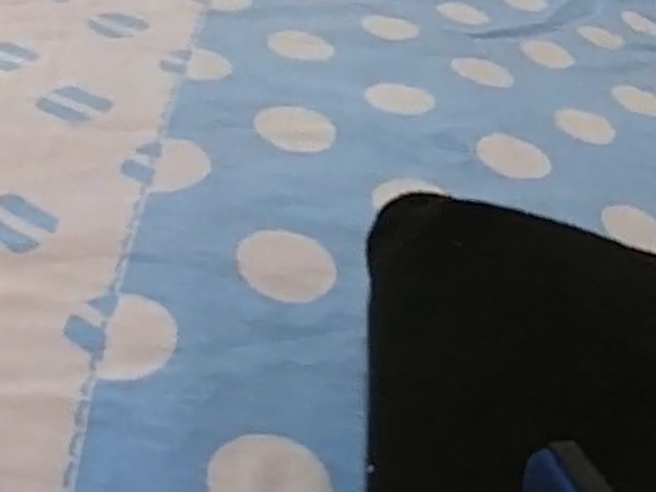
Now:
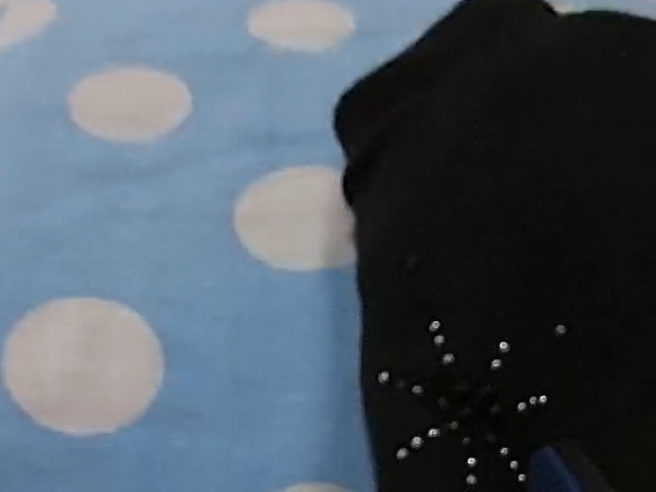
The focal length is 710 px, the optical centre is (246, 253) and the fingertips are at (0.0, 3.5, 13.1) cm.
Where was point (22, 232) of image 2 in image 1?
[212, 374]
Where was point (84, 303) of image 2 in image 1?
[269, 439]
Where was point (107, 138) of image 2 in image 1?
[272, 296]
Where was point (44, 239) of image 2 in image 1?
[231, 382]
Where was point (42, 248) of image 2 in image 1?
[230, 390]
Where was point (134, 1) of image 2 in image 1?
[274, 162]
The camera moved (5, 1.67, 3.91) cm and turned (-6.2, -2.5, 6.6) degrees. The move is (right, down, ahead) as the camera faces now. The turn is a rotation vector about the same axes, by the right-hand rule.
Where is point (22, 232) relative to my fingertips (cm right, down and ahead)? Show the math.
Match in image 1: (212, 374)
Lens distortion: small
Corrected for the turn = (212, 374) rotated by (6.2, 2.5, -6.6) degrees = (253, 297)
Parallax in x = 253 - 22 = 231 px
Pixels from centre = 253 - 246 = 7 px
Depth = (focal length × move right - pixels from centre × move ahead) / parallax = (710 × 5 - 7 × 3.91) / 231 = (3550 - 27.37) / 231 = 3522.63 / 231 = 15.2 cm
Right of the camera ≈ -5.0 cm
Down from the camera ≈ -0.5 cm
Offset = (right, down, depth) - fingertips = (-5.0, -0.5, 15.2) - (0.0, 3.5, 13.1) = (-5.0, -4.0, 2.1) cm
Between the fingers? no
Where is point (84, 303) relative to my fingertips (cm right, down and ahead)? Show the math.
Match in image 1: (269, 439)
Lens distortion: small
Corrected for the turn = (269, 439) rotated by (6.2, 2.5, -6.6) degrees = (316, 354)
Parallax in x = 316 - 84 = 232 px
Pixels from centre = 316 - 246 = 70 px
Depth = (focal length × move right - pixels from centre × move ahead) / parallax = (710 × 5 - 70 × 3.91) / 232 = (3550 - 273.7) / 232 = 3276.3 / 232 = 14.1 cm
Right of the camera = (x - centre x) × depth / focal length = (84 - 246) × 14.1 / 710 = -3.2 cm
Down from the camera = (y - centre y) × depth / focal length = (303 - 253) × 14.1 / 710 = 1.0 cm
Offset = (right, down, depth) - fingertips = (-3.2, 1.0, 14.1) - (0.0, 3.5, 13.1) = (-3.2, -2.5, 1.0) cm
Between the fingers? no
